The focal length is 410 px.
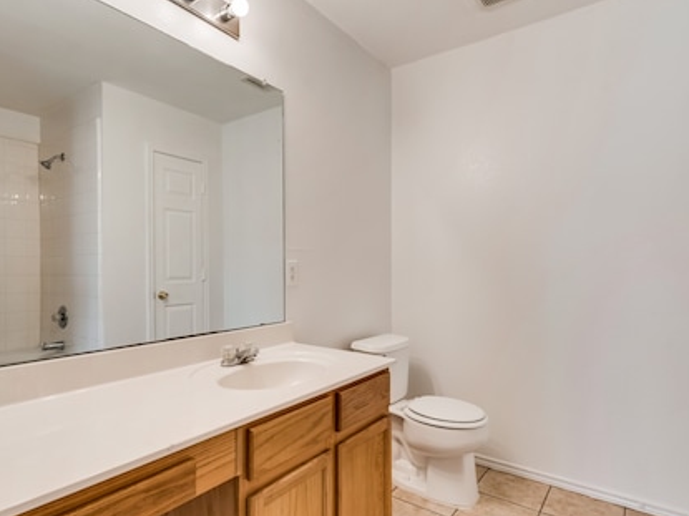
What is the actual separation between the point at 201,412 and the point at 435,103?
2.28 meters

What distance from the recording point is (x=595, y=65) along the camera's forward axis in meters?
2.15

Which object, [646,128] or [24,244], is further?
[646,128]

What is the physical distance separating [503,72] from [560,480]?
221 cm

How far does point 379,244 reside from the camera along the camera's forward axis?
260cm

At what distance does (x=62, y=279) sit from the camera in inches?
44.1

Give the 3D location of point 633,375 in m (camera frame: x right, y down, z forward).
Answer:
(1.36, 0.56, 2.03)

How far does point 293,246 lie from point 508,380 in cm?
144

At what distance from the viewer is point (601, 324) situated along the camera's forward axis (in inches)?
83.0

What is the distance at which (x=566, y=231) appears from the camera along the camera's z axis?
219 cm

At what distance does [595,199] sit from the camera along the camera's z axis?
2.13 m

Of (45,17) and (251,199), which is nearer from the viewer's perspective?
(45,17)

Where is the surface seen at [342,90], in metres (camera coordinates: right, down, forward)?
(-0.02, -0.92, 2.29)

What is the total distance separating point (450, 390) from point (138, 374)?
6.06 ft

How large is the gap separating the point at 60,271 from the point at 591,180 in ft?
7.61

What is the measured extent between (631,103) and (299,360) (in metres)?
1.96

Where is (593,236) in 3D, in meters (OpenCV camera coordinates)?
(1.22, -0.10, 2.13)

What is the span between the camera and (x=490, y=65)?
7.92 ft

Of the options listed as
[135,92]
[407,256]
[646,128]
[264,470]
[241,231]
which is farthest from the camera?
[407,256]

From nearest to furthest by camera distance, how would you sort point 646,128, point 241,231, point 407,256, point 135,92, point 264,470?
point 264,470 < point 135,92 < point 241,231 < point 646,128 < point 407,256

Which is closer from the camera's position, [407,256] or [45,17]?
[45,17]

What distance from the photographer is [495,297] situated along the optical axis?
2370 mm

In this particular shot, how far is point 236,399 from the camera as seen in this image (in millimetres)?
1074
